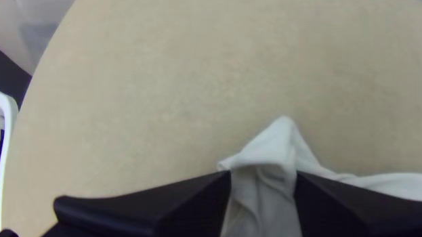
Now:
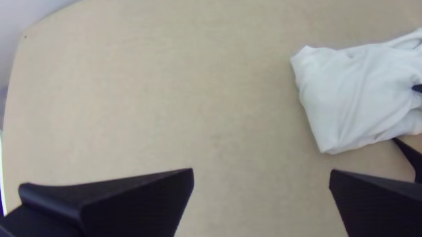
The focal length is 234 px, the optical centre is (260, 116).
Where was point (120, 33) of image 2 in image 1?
[362, 62]
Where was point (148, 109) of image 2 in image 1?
out of view
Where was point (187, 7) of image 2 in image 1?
out of view
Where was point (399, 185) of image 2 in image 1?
on the gripper
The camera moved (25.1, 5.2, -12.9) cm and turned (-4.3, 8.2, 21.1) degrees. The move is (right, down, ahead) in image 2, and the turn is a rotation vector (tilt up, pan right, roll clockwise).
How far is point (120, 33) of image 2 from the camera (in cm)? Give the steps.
Match in image 1: (362, 62)
Lens distortion: too large to triangulate
Estimated depth ≈ 30.1 cm
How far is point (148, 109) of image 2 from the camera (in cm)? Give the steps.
Match in image 1: out of view, so can't triangulate
Estimated depth ≈ 27.4 cm
